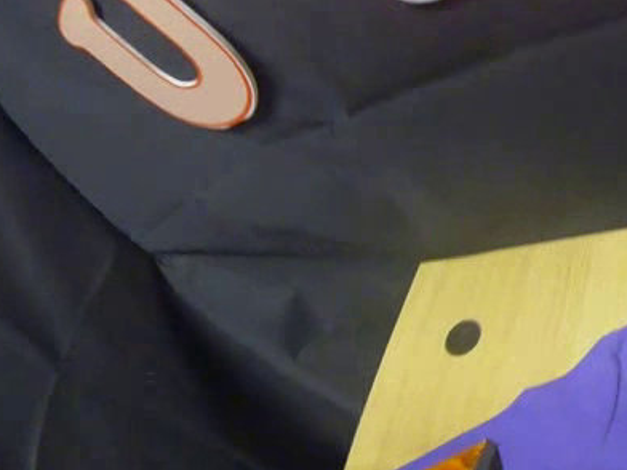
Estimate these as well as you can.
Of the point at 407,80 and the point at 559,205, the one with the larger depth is the point at 559,205.
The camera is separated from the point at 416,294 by 0.75 meters.
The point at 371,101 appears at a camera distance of 0.43 meters.
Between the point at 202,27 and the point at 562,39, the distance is 0.31 meters.
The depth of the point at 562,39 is 0.30 meters.
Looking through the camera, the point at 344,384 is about 0.98 meters away.
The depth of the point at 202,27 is 0.43 meters.
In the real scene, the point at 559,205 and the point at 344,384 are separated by 0.64 meters, point to point.
